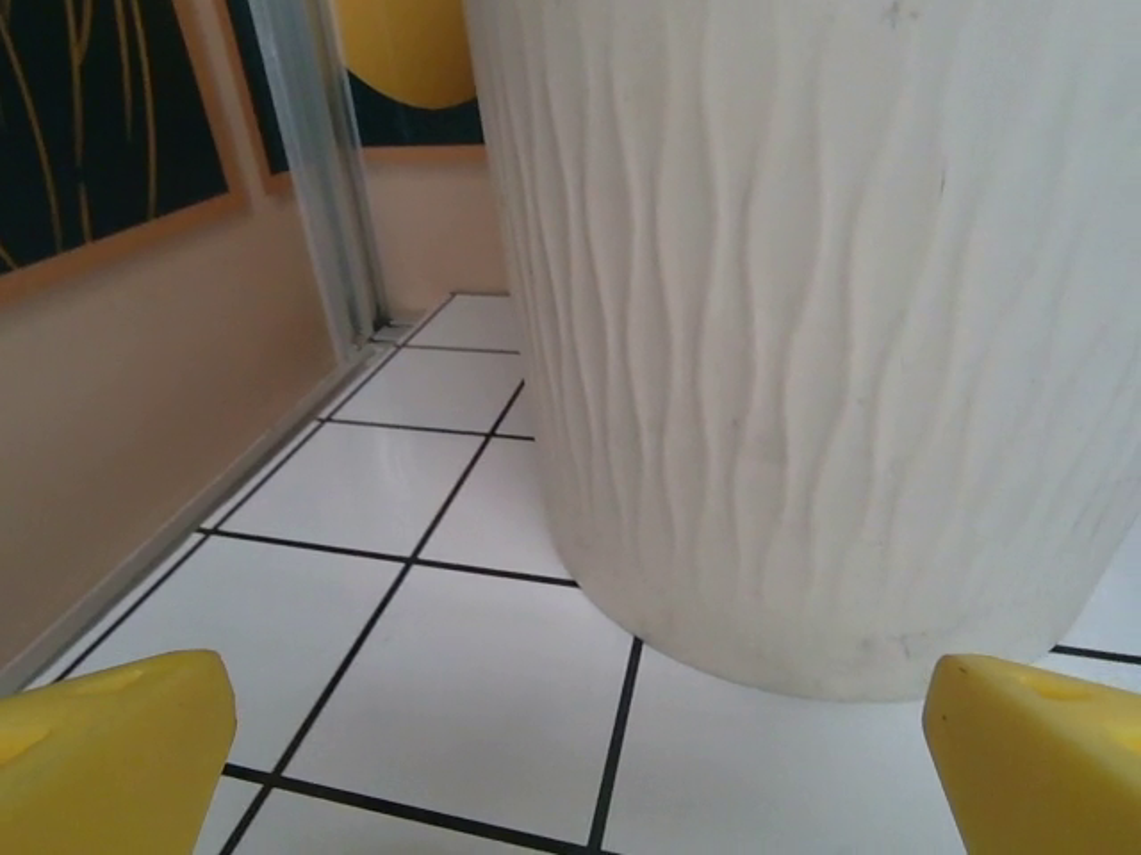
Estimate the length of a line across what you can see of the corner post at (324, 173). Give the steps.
True size ≈ 5.0 cm
Edges: (295, 181), (361, 164)
Apparent size = √((361 - 295)² + (181 - 164)²) = 68 px
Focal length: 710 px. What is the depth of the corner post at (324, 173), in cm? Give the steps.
Depth = focal length × true size / apparent size = 710 × 5.0 / 68 = 52.2 cm
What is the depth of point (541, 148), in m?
0.17
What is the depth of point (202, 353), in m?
0.41
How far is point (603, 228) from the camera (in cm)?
17.0
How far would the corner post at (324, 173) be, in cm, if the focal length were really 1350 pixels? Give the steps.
Depth = focal length × true size / apparent size = 1350 × 5.0 / 68 = 99.3 cm
